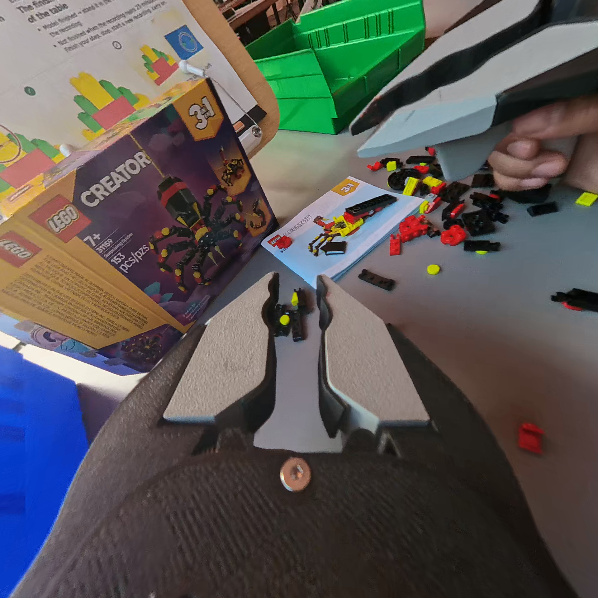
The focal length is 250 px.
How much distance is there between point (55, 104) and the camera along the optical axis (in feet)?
0.685

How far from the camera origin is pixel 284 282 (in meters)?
0.237

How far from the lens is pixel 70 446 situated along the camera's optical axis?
0.184 metres

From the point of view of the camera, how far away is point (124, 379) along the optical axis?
231mm

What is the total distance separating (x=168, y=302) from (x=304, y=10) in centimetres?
342.4

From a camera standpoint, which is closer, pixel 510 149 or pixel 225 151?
pixel 510 149

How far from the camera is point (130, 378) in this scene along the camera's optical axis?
0.754 ft

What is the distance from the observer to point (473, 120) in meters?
0.119

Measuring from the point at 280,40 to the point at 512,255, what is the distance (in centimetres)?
62.2

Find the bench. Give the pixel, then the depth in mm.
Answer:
[453,339], 161 mm

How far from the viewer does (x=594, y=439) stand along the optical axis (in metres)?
0.117

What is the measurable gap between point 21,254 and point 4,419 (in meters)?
0.106

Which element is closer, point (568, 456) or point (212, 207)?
point (568, 456)

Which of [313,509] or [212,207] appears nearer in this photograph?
[313,509]

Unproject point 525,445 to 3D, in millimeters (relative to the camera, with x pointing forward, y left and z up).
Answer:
(120, -108, -70)

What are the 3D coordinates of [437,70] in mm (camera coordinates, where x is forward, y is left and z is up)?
(138, -76, 125)

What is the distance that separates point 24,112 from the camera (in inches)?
7.85

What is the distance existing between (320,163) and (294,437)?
33.4cm
